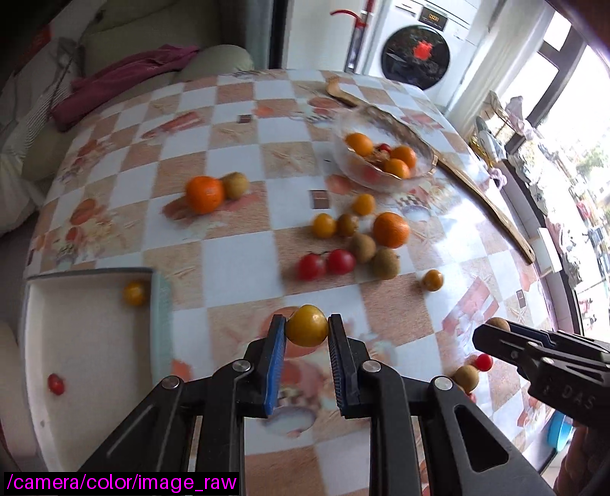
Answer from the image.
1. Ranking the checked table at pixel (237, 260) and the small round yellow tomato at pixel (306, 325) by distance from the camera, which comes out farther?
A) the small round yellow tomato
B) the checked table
B
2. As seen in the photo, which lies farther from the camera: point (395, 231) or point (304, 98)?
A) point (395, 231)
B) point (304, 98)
B
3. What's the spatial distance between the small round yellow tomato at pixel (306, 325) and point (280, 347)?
2.0 cm
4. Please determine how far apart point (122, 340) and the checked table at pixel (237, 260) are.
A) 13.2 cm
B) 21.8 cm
A
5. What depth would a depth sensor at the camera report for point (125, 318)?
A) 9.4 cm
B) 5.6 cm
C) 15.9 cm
C
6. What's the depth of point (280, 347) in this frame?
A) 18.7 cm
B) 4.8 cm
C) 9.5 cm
C
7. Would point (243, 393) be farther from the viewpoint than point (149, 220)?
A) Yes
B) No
B
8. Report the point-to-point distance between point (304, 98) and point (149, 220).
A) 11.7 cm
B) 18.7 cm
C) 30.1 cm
C
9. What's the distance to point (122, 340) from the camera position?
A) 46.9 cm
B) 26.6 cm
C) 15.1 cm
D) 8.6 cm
C
